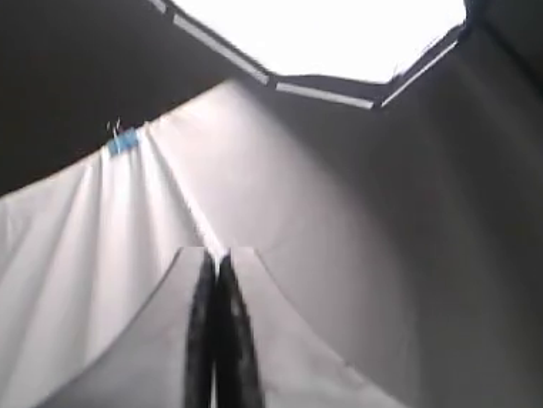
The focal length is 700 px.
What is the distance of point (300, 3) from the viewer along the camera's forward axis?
0.79m

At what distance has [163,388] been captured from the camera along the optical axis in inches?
2.90

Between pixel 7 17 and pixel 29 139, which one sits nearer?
pixel 7 17

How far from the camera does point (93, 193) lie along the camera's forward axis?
93.1 cm

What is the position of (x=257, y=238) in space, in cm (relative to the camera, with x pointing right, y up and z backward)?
(-2.0, -4.7, -96.1)

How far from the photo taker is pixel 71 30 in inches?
83.39

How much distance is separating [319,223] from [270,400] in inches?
35.25

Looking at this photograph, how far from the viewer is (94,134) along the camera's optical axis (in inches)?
87.87

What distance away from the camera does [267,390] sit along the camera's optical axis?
0.247 feet

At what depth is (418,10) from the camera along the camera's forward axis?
693 mm

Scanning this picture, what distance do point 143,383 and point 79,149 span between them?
2.26 metres

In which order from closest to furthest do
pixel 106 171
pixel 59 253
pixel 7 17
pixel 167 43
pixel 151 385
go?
1. pixel 151 385
2. pixel 59 253
3. pixel 106 171
4. pixel 7 17
5. pixel 167 43

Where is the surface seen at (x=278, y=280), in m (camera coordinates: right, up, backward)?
(0.009, -0.101, -0.954)

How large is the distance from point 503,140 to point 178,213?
432 mm

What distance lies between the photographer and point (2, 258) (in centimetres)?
87.7

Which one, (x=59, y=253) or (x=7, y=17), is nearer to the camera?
(x=59, y=253)

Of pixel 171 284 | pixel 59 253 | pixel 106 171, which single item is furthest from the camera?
pixel 106 171

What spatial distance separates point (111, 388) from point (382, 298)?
0.90 metres

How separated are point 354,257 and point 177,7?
1.346 feet

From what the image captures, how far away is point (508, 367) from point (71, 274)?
0.56 metres

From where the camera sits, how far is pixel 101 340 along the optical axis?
0.83 m

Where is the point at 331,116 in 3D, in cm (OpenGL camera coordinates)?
(8.4, 12.3, -99.1)

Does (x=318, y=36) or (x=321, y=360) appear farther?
(x=318, y=36)
